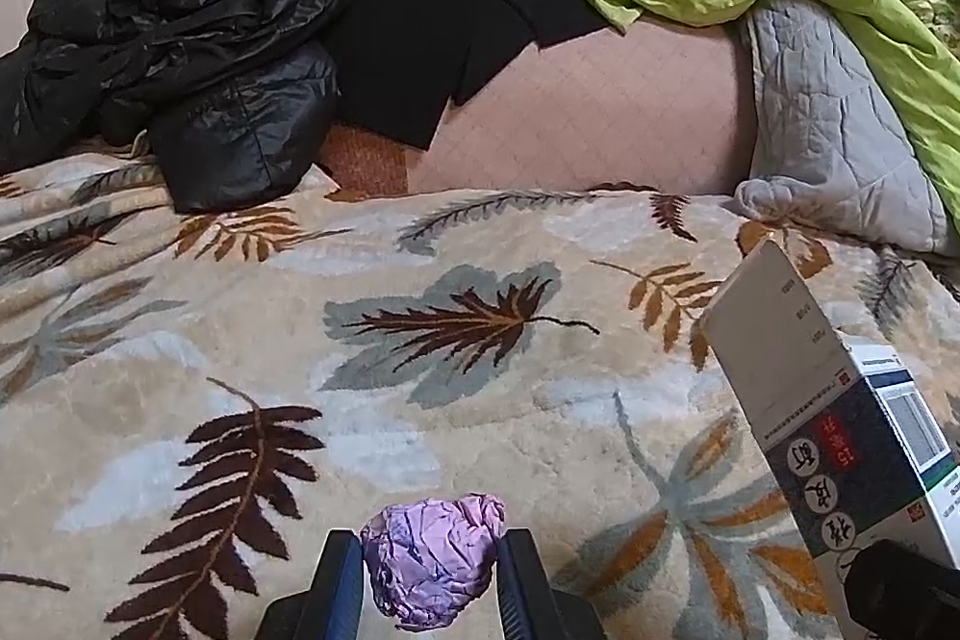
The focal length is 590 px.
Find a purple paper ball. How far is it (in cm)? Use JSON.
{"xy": [431, 561], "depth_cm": 11.1}
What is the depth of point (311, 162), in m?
0.483
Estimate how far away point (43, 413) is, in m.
0.218
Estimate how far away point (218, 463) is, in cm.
23.9
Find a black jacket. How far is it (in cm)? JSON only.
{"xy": [164, 42], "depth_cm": 41.0}
